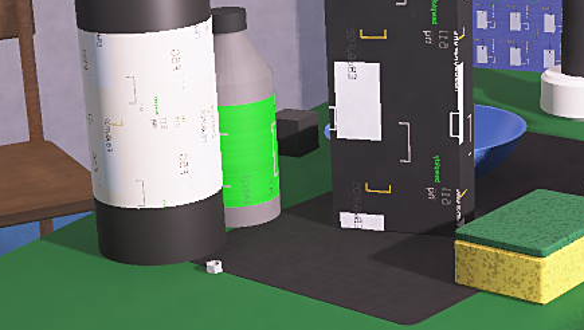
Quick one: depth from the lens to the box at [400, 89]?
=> 95.0 centimeters.
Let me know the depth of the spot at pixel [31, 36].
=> 272.2 centimeters.
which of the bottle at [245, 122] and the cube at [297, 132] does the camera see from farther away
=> The cube.
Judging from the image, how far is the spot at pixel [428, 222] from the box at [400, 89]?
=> 9.3 centimeters.
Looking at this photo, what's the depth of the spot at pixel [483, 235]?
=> 86.1 centimeters.
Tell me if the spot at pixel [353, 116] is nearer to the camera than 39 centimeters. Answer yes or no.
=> No.
